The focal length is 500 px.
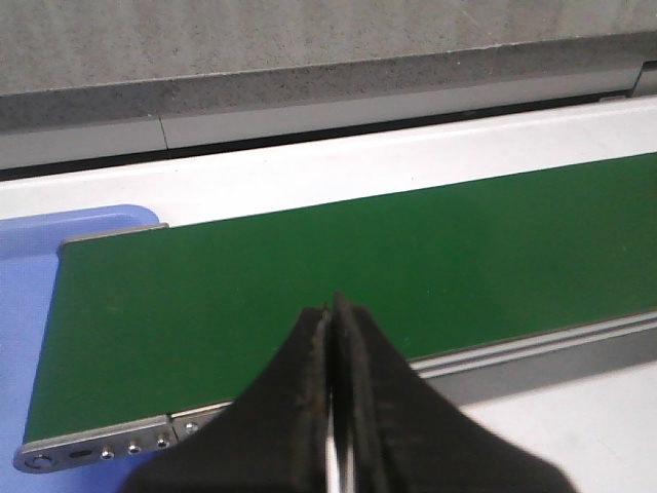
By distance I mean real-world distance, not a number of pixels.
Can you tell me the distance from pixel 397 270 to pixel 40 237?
12.37 inches

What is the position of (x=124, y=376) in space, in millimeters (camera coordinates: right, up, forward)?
(-119, -89, 295)

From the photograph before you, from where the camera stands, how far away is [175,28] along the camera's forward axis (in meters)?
0.577

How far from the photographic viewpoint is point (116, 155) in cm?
55.6

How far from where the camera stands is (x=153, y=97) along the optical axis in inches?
19.87

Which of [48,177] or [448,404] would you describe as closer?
[448,404]

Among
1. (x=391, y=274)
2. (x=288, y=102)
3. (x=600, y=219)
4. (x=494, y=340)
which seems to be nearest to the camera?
(x=494, y=340)

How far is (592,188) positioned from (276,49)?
0.338m

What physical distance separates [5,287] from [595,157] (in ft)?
1.910

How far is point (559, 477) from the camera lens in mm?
57

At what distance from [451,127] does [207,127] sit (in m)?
0.278

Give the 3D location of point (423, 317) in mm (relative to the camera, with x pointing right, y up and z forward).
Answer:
(61, -61, 324)

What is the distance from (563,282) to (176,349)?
25.4 centimetres

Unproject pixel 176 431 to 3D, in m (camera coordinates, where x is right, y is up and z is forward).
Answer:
(-0.085, -0.116, 0.283)

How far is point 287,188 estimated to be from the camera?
0.517 metres

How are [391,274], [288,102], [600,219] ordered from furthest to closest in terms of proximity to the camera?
[288,102] > [600,219] > [391,274]

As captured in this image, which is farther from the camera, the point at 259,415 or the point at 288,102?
the point at 288,102

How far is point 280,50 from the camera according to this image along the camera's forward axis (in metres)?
0.538

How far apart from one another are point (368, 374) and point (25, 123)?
0.528 meters

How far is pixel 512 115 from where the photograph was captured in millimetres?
607

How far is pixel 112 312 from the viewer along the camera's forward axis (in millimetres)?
328

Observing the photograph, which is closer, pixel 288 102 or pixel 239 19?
pixel 288 102

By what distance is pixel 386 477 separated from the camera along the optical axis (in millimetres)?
62
